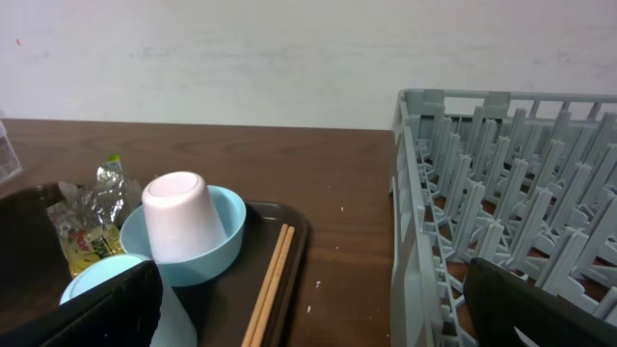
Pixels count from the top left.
The gap from the gripper tips to the white cup near (183,220) is around 210 millimetres.
The planar move that aligns the end effector with the small pale rounded cup near (176,321) is 94 millimetres to the left and 122 millimetres down.
The small pale rounded cup near (176,321) is at a depth of 226 millimetres.
